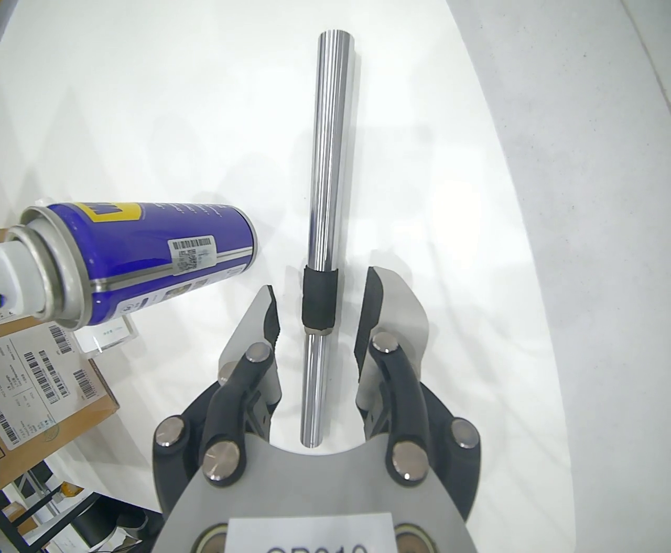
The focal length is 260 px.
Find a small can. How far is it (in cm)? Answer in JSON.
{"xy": [106, 262], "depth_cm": 8.0}
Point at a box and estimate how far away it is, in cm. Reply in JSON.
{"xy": [54, 394], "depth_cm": 23.1}
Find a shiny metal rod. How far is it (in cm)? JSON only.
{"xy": [336, 45], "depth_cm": 9.9}
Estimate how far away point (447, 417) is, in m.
0.072
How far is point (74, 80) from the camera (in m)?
0.173
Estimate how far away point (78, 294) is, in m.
0.077
